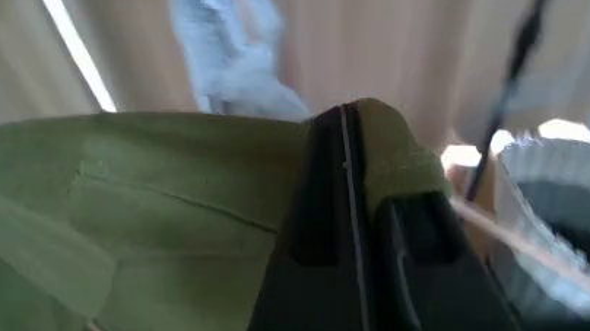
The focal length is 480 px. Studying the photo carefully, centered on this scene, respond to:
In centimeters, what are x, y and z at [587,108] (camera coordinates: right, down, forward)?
(78.1, -15.2, 122.1)

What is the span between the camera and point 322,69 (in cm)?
97.2

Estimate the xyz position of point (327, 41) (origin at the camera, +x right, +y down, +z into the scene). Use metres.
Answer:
(0.064, -0.242, 0.918)

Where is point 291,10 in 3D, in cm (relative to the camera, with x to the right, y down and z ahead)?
(-0.6, -28.1, 85.5)

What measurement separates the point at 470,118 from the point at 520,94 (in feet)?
0.432

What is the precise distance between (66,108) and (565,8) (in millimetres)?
1028

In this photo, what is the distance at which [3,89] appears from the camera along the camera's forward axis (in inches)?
34.58

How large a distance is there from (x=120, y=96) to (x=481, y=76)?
77.7 cm

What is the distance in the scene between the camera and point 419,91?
3.498ft

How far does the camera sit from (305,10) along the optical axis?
0.858 m

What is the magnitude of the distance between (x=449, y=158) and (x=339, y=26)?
56.4 centimetres

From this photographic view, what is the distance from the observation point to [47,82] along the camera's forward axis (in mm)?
885

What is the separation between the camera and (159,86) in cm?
93.1

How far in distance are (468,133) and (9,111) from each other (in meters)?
1.028

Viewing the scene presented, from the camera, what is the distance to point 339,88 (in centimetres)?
101.8

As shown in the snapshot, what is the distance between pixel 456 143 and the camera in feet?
4.053

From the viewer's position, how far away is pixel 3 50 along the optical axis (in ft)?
2.688

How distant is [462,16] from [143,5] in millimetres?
602
